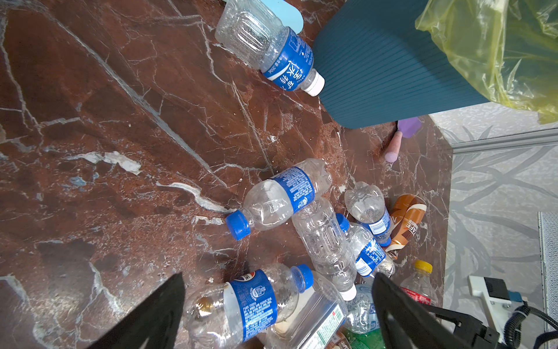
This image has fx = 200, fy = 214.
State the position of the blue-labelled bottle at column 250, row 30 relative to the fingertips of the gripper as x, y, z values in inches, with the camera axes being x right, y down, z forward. (-1.2, -8.1, 5.2)
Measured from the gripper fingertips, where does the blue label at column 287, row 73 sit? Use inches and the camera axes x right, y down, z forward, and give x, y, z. (0.6, -6.9, 6.6)
